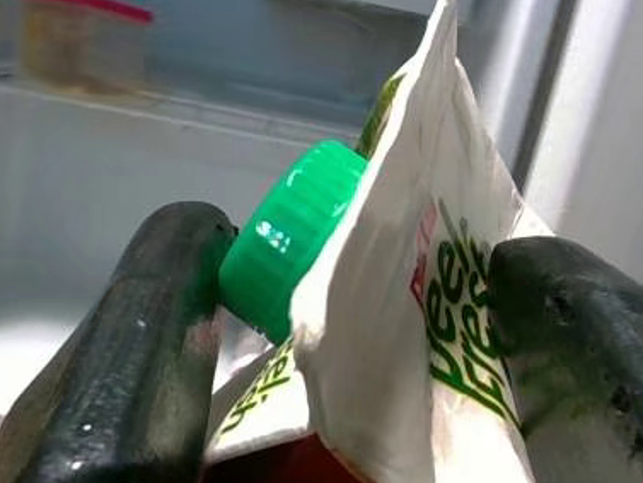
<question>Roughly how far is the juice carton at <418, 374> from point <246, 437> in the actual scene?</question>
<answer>Roughly 2.3 centimeters</answer>
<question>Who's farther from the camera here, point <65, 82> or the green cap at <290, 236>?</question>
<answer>Point <65, 82></answer>
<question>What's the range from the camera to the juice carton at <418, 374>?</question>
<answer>Roughly 8.4 centimeters</answer>
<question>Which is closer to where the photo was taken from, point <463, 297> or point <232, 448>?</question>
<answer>Point <232, 448></answer>
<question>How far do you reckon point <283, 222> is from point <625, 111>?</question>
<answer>Roughly 24.1 centimeters</answer>
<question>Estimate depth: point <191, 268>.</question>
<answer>Roughly 7.8 centimeters</answer>
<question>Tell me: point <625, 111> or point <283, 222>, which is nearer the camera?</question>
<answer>Point <283, 222></answer>
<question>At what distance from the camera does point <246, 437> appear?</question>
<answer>Roughly 7.3 centimeters</answer>
